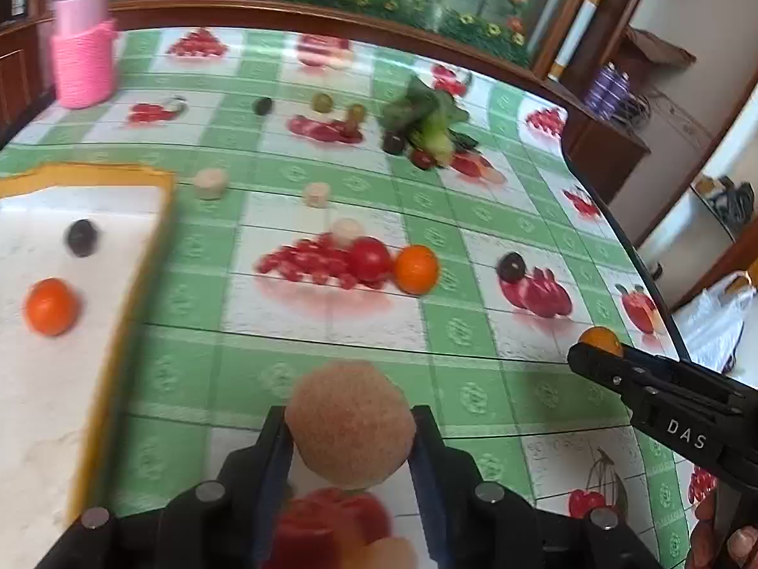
Query: which direction in depth does the pink jar travel to get to the round tan fruit located at (349, 423): farther from the camera or closer to it?
Result: Closer.
Query: Reply with right or left: which side of the tomato located at (370, 259) is the pink jar on in the image?
Result: Left.
Query: Judging by depth from the camera, is the round tan fruit located at (349, 423) closer or farther than the tomato located at (370, 259)?
Result: Closer.
Query: Which way along the image's horizontal axis does the round tan fruit located at (349, 423) need to go to meet the pink jar? Reply with left or right.
Result: Left.
Query: If the tomato located at (370, 259) were slid to the pink jar, which way would it move in the image, down or up?
Result: Up.
